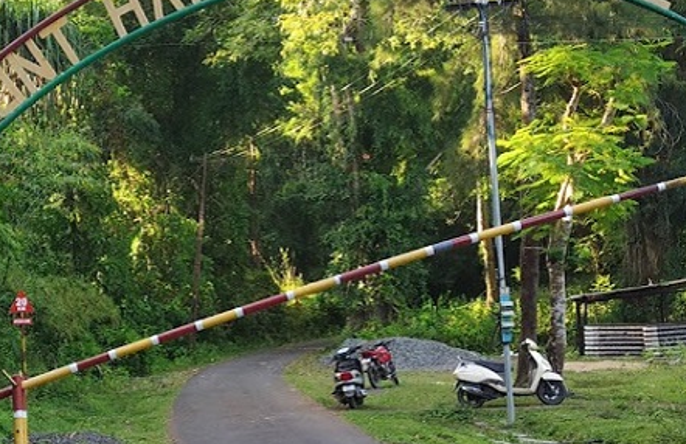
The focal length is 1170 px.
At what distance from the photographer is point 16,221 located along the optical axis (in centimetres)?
2771

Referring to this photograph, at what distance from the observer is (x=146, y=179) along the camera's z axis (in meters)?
40.6

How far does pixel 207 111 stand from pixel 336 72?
22.8 feet

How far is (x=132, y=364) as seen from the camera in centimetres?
3448

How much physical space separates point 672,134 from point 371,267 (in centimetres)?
3120

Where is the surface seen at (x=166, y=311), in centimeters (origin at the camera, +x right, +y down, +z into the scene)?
(-611, 309, 4030)

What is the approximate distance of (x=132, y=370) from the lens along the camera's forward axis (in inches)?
1341

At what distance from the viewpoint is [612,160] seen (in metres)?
18.4

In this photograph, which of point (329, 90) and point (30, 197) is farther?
point (329, 90)

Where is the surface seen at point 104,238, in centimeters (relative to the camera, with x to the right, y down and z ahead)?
(-701, 48, 3422)

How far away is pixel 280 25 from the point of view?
35403mm

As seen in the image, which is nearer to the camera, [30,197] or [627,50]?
[627,50]

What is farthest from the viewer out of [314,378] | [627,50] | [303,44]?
[303,44]

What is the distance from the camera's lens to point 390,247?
38257 millimetres

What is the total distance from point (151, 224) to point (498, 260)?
22.7m

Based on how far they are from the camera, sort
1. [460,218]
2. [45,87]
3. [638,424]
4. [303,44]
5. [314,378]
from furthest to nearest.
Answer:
[460,218], [303,44], [314,378], [638,424], [45,87]

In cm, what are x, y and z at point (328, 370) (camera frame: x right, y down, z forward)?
(-39, 389, 3067)

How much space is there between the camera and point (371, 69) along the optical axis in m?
34.4

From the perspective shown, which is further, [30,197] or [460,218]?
[460,218]

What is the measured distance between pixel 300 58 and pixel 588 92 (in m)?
16.8

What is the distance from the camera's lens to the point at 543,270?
4569cm

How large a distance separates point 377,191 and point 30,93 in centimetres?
3142

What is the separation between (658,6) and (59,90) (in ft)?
88.0
